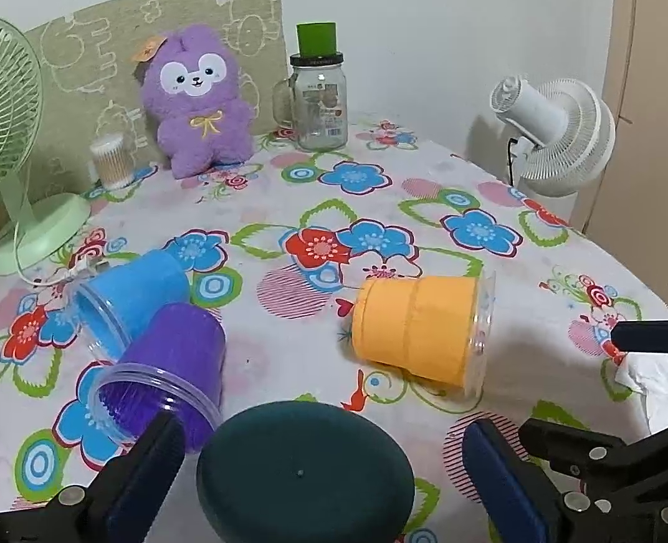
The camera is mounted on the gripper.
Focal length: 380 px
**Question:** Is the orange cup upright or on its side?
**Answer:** On its side

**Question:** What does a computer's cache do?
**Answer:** It keeps frequently used data close at hand so it can be accessed faster.

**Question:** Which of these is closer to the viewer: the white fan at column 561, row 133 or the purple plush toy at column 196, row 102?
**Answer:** The purple plush toy, by the look of it.

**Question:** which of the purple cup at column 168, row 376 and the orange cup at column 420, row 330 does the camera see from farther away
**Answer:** I'd go with the orange cup.

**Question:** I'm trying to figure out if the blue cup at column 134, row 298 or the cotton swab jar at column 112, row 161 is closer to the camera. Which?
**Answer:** That's the blue cup.

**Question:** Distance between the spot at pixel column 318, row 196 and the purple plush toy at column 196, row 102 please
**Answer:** It comes to 21.6cm.

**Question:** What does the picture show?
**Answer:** A robot gripper reaches over a table with a floral cloth, where there are colourful cups, a plush toy, a glass jar and two fans.

